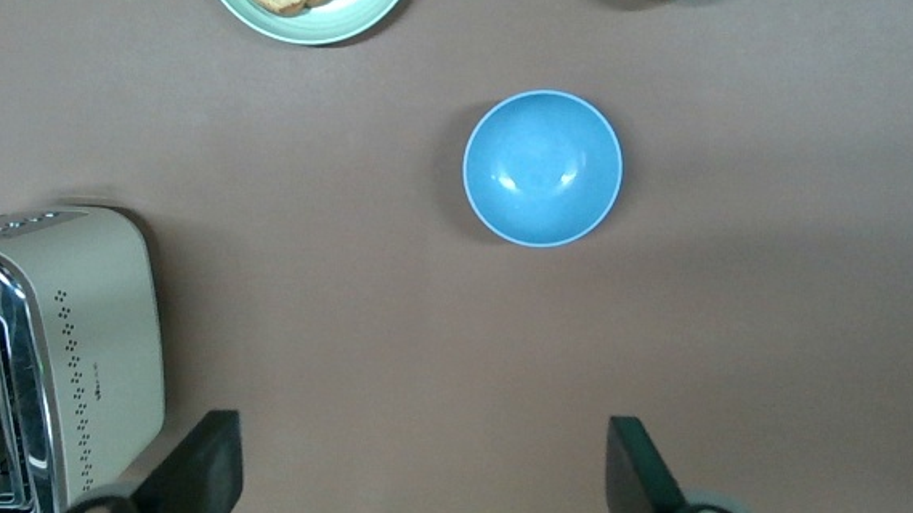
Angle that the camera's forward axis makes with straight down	14 degrees
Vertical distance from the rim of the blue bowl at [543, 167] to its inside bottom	0.046 m
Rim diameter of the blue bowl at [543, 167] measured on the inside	0.126 m
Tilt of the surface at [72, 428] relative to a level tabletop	86 degrees
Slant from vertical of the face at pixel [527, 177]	86 degrees
